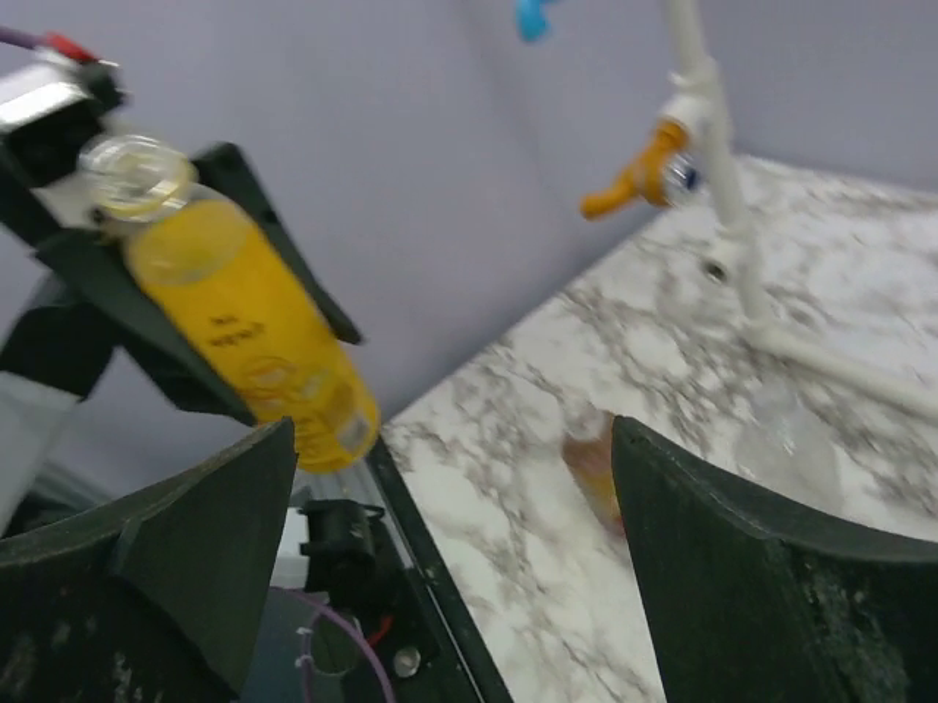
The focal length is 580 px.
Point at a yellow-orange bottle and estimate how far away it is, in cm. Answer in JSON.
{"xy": [197, 255], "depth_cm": 20.7}
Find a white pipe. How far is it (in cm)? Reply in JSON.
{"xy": [884, 387], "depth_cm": 52.4}
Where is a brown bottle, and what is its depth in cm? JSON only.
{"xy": [588, 425], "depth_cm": 45.8}
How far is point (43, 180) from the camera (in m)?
0.260
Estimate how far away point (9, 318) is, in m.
0.613
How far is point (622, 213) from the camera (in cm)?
89.8
